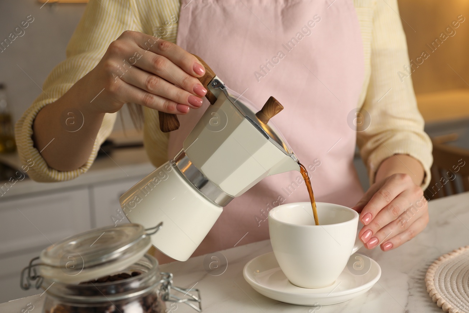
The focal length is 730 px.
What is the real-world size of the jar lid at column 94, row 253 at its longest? 11.0 cm
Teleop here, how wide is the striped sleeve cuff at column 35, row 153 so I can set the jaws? 10.9 cm
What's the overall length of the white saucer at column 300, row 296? 13.7 cm
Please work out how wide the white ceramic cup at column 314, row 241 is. 9.8 cm
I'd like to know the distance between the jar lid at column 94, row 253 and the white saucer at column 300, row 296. 23.2 cm
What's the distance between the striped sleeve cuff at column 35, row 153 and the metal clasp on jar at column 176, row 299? 42.2 cm
